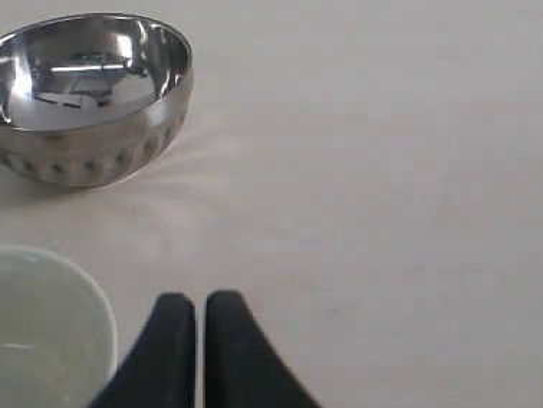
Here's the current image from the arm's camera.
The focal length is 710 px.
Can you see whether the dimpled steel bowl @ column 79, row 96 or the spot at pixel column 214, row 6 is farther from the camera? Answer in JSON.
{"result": "spot at pixel column 214, row 6"}
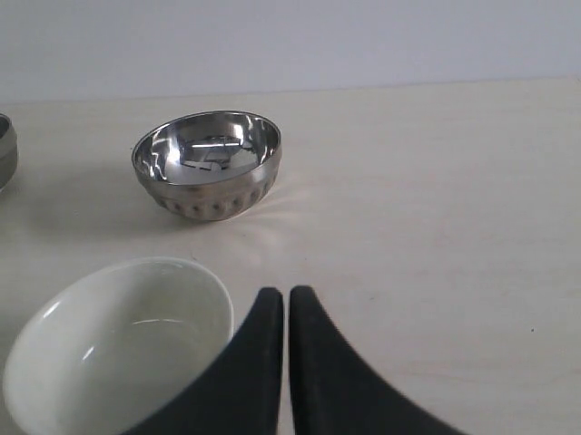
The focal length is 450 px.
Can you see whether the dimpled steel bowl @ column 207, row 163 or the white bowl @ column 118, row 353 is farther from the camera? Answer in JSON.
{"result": "dimpled steel bowl"}
